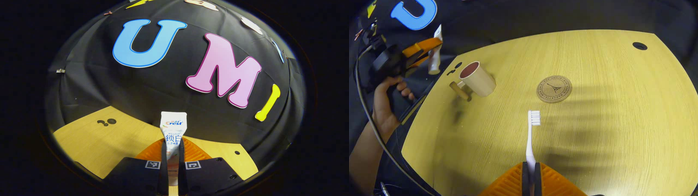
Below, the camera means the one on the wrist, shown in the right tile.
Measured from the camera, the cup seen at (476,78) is 38.0 cm away.
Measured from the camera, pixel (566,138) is 25.9 cm away.
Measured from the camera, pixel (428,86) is 92.1 cm away.
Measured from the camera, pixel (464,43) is 64.6 cm away.
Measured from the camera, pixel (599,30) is 44.5 cm away.
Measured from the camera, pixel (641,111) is 21.7 cm away.
